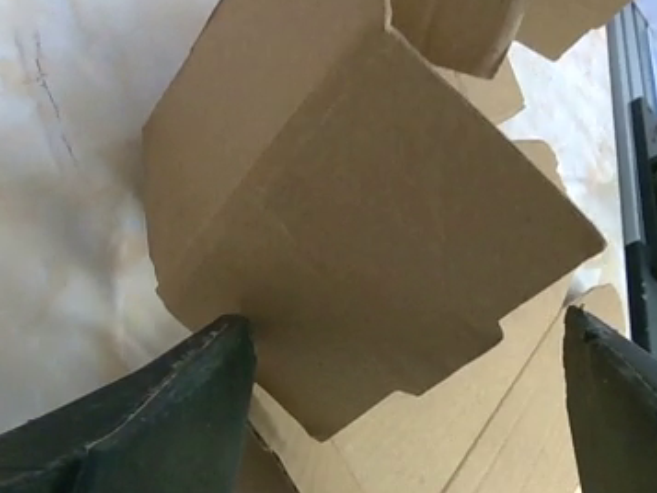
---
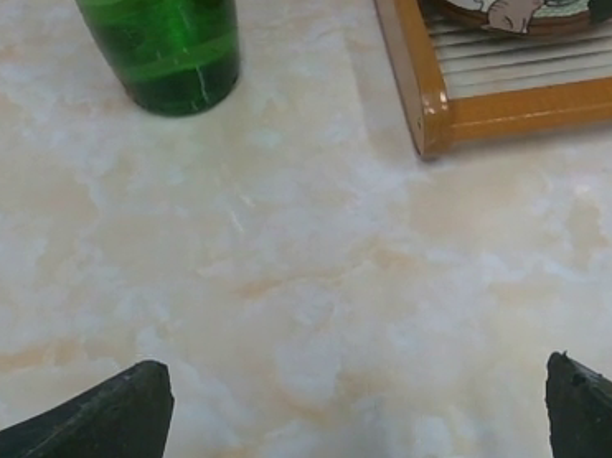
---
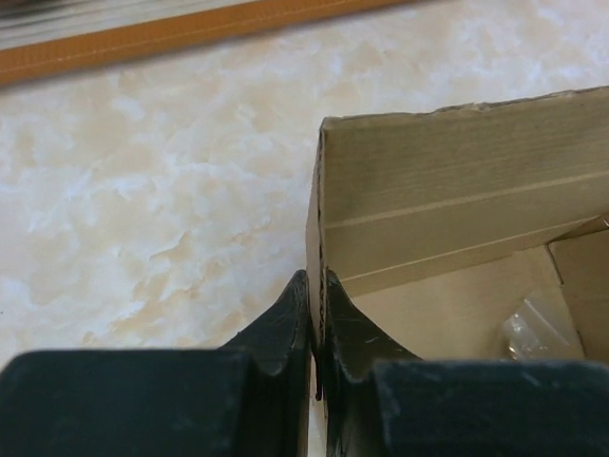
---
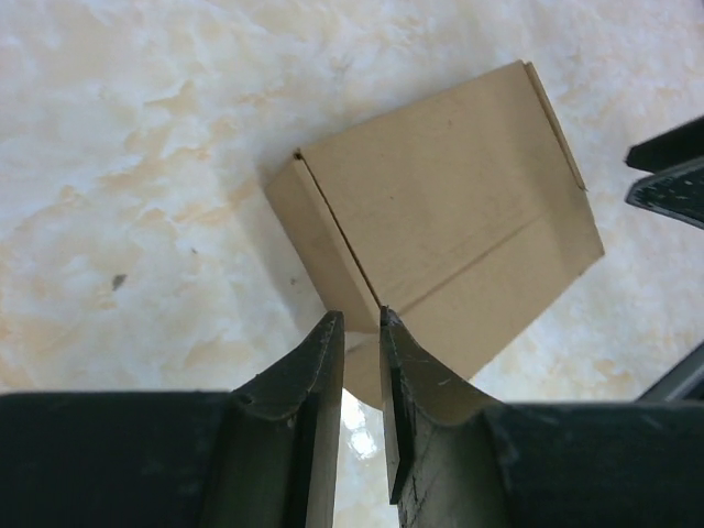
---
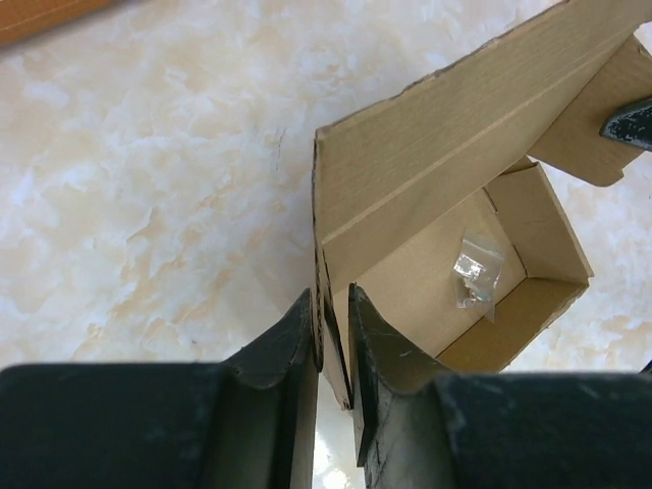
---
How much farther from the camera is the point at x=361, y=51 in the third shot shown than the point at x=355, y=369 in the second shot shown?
7.7 centimeters
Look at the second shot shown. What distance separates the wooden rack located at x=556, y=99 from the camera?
27.4 centimeters
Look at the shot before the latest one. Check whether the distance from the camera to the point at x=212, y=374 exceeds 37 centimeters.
no
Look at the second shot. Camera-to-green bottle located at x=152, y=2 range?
27.8 centimeters
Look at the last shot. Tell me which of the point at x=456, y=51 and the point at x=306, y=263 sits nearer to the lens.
the point at x=306, y=263
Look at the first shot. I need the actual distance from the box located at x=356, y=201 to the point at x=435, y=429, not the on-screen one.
14.0 centimeters
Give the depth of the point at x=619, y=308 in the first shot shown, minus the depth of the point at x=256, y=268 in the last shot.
12.0 centimeters
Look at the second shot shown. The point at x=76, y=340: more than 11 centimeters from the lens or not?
yes
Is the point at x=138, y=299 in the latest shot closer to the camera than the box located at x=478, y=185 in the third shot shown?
no
